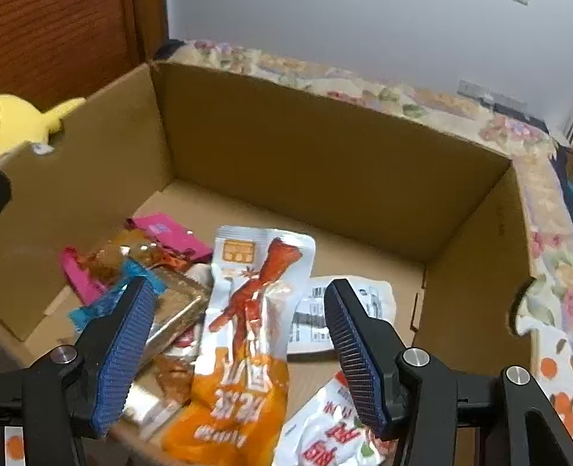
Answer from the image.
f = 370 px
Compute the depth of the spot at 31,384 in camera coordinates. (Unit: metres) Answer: 0.06 meters
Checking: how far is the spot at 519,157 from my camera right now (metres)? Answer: 1.00 meters
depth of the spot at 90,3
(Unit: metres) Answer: 0.82 meters
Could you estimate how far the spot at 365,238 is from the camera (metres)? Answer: 0.33 meters
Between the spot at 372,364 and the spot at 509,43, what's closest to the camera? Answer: the spot at 372,364
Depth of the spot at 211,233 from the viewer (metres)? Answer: 0.32 meters
